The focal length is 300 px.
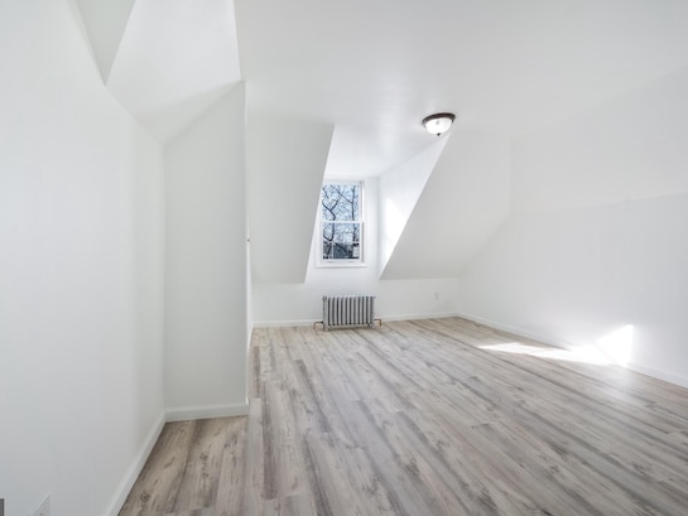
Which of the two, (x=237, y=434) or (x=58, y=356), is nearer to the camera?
(x=58, y=356)

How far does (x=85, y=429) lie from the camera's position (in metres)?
1.08

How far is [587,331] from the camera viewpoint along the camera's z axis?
3721 millimetres

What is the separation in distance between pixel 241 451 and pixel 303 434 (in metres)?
0.40

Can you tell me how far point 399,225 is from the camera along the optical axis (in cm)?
450

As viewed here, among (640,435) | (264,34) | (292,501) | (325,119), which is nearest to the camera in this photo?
(292,501)

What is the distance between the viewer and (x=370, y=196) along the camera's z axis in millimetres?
5204

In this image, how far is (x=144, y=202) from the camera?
1.67 m

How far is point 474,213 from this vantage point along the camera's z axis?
447 cm

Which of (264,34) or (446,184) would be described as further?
(446,184)

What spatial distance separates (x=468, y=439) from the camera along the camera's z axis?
2037 mm

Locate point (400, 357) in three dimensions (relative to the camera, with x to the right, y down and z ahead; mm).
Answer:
(634, 1149, 3578)

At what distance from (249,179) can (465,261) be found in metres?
3.86

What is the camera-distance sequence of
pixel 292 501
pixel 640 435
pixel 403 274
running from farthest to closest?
pixel 403 274
pixel 640 435
pixel 292 501

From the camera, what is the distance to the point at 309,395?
257 cm

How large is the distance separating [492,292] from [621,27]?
370 centimetres

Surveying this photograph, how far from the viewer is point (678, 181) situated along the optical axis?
9.41 feet

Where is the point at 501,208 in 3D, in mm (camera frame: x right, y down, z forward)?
(2186, -693, 4475)

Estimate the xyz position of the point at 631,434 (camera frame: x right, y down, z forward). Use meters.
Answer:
(1.90, 1.17, 2.19)

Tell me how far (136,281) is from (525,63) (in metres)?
2.86

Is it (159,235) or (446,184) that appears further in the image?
(446,184)

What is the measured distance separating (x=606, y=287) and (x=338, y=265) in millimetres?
3312

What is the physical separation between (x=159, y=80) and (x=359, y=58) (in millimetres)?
1261
